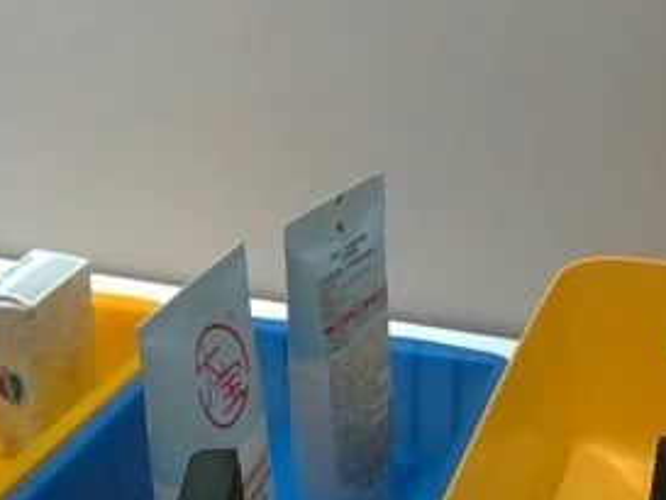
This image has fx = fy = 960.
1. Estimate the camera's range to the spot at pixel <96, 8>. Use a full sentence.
The spot at pixel <96, 8> is at a depth of 64.3 centimeters.
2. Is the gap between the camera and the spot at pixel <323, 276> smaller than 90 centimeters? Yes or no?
yes
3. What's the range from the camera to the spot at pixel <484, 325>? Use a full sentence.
Relative to the camera, the spot at pixel <484, 325> sits at a depth of 63.0 centimeters.
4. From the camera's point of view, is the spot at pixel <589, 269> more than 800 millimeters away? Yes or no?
no
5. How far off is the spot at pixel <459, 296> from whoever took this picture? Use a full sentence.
The spot at pixel <459, 296> has a depth from the camera of 62.8 centimeters.
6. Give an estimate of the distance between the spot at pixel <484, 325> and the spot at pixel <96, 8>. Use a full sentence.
The distance from the spot at pixel <484, 325> to the spot at pixel <96, 8> is 32.1 centimeters.
